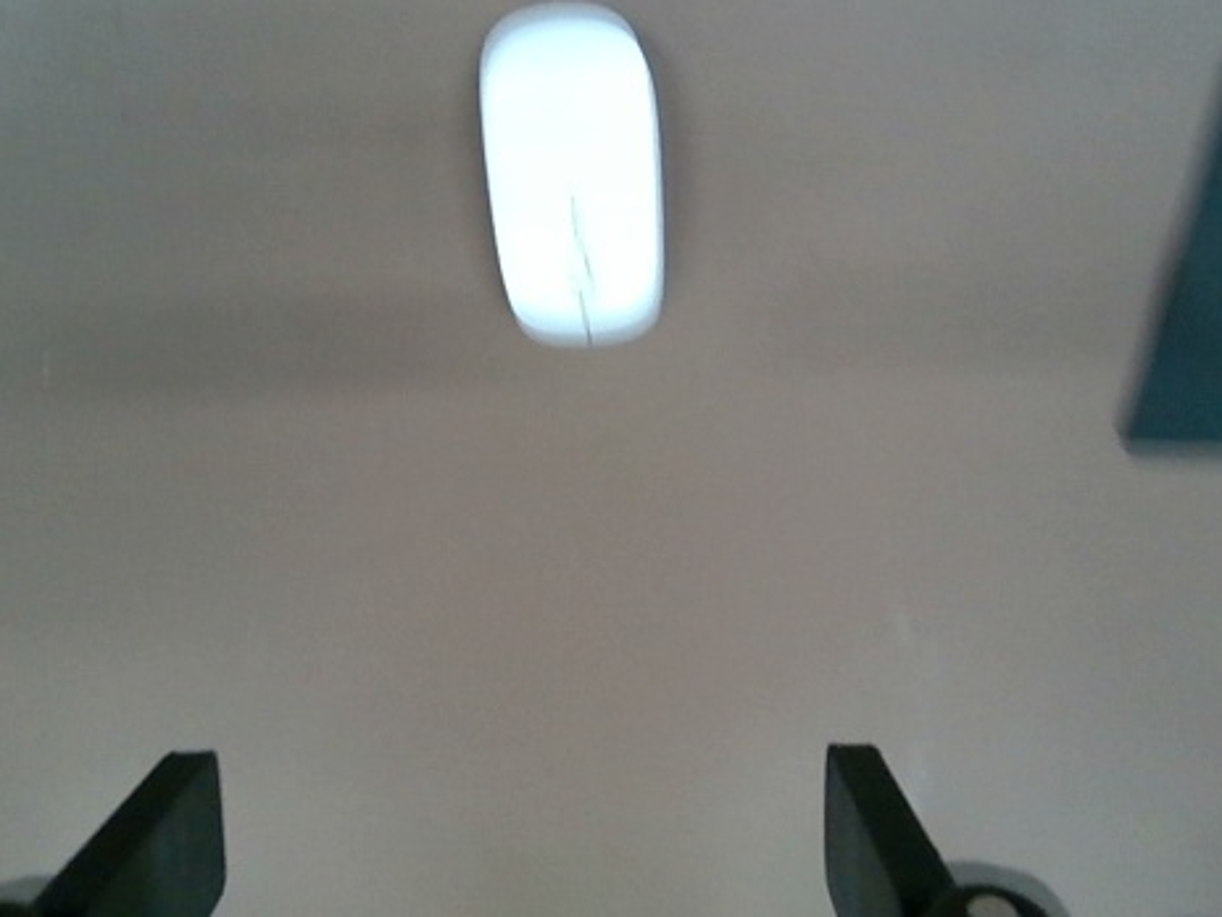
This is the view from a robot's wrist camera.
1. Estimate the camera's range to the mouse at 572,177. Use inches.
14 inches
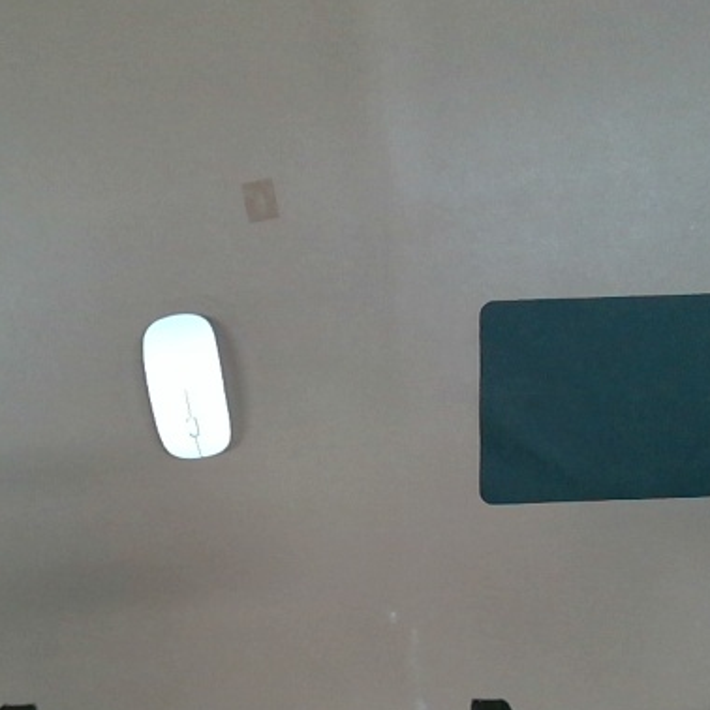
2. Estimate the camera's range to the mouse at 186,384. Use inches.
22 inches
